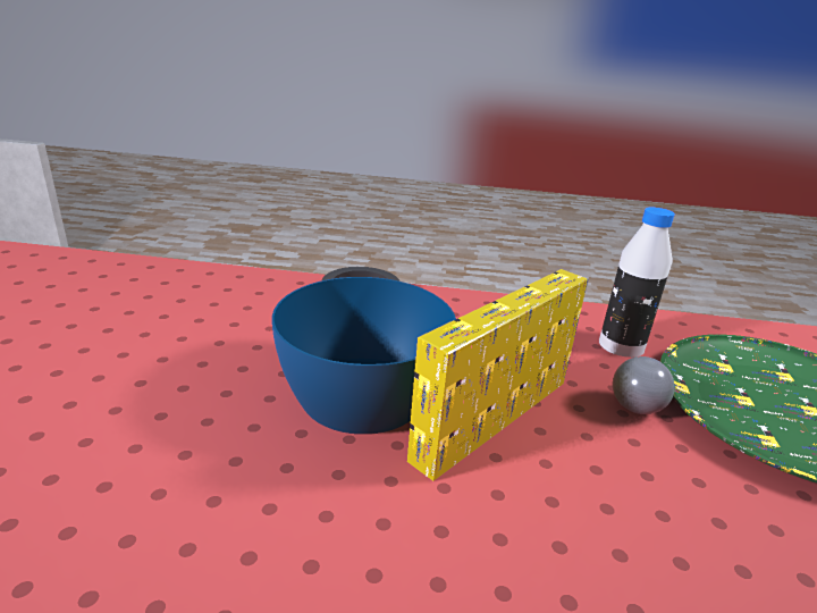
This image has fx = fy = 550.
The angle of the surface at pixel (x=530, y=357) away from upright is 0°.
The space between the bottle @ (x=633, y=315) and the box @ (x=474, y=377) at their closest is 10.4 centimeters.
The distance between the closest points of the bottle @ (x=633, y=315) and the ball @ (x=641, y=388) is 7.4 centimeters.
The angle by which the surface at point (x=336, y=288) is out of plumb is 4°.
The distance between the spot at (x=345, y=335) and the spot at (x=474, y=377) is 20.2 centimeters.
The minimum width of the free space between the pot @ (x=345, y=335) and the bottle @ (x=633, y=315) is 21.9 centimeters.
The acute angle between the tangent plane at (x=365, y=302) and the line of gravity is 9°.
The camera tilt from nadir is 63°.
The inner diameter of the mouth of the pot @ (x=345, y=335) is 16.5 centimeters.
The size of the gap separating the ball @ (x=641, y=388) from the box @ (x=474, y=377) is 4.6 centimeters.
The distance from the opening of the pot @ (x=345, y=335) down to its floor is 8.7 centimeters.
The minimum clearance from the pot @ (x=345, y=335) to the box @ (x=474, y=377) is 1.3 centimeters.
